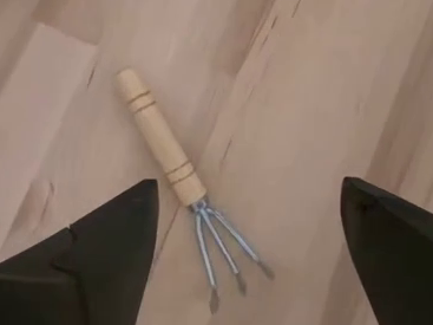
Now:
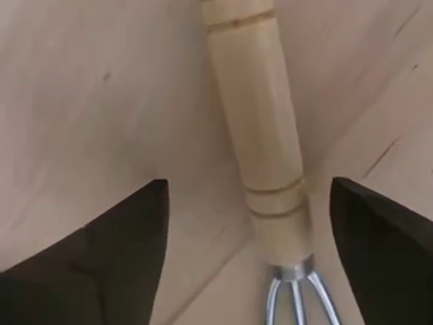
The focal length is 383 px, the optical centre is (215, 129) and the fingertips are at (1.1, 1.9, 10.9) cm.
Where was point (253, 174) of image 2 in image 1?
[167, 164]
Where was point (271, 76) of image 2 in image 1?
[162, 123]
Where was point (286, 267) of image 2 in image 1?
[193, 203]
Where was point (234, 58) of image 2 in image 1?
[145, 122]
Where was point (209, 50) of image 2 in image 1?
[138, 122]
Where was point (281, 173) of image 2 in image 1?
[178, 159]
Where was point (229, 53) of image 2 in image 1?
[143, 120]
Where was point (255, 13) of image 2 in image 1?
[148, 103]
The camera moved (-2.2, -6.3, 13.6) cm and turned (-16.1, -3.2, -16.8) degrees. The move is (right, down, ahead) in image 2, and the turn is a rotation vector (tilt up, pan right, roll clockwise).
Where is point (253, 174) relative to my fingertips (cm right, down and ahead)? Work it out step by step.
Match in image 1: (167, 164)
Lens distortion: small
Without the rotation = (167, 164) rotated by (16.1, 3.2, 16.8) degrees = (196, 44)
Parallax in y = 44 - 174 = -130 px
Pixels from centre = 44 - 129 = -85 px
Depth = (focal length · move down - pixels from centre · move ahead) / parallax = (383 · (-6.3) - (-85) · 13.6) / (-130) = (-2412.9 - (-1156)) / (-130) = -1256.9 / (-130) = 9.7 cm
Right of the camera = (x - centre x) · depth / focal length = (253 - 215) · 9.7 / 383 = 1.0 cm
Down from the camera = (y - centre y) · depth / focal length = (174 - 129) · 9.7 / 383 = 1.1 cm
Offset = (right, down, depth) - fingertips = (1.0, 1.1, 9.7) - (1.1, 1.9, 10.9) = (-0.1, -0.8, -1.2) cm
Between the fingers? maybe
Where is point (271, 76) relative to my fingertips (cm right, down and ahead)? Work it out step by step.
Match in image 1: (162, 123)
Lens distortion: small
Without the rotation = (162, 123) rotated by (16.1, 3.2, 16.8) degrees = (202, 1)
Parallax in y = 1 - 76 = -75 px
Pixels from centre = 1 - 129 = -128 px
Depth = (focal length · move down - pixels from centre · move ahead) / parallax = (383 · (-6.3) - (-128) · 13.6) / (-75) = (-2412.9 - (-1740.8)) / (-75) = -672.1 / (-75) = 9.0 cm
Right of the camera = (x - centre x) · depth / focal length = (271 - 215) · 9.0 / 383 = 1.3 cm
Down from the camera = (y - centre y) · depth / focal length = (76 - 129) · 9.0 / 383 = -1.2 cm
Offset = (right, down, depth) - fingertips = (1.3, -1.2, 9.0) - (1.1, 1.9, 10.9) = (0.2, -3.1, -1.9) cm
Between the fingers? no
